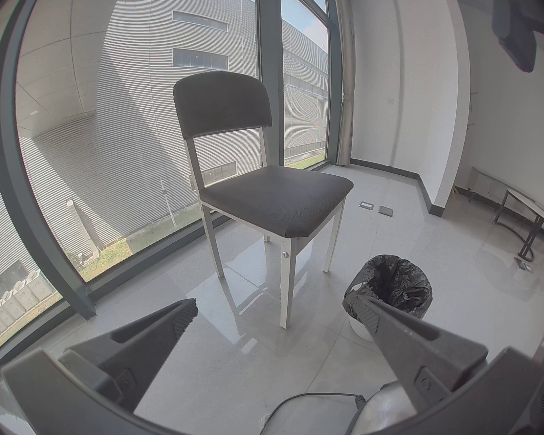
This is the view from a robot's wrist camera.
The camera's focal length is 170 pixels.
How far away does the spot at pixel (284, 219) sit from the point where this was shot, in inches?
About 13.7 in.
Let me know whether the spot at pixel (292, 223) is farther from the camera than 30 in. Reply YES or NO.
NO
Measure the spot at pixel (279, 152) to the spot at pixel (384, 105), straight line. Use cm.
That's roughly 196.2 cm.
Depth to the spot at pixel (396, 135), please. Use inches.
I'd estimate 77.3 in.
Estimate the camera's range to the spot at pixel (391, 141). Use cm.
The depth is 203.6 cm.
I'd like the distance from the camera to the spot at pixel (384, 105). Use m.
1.870 m.
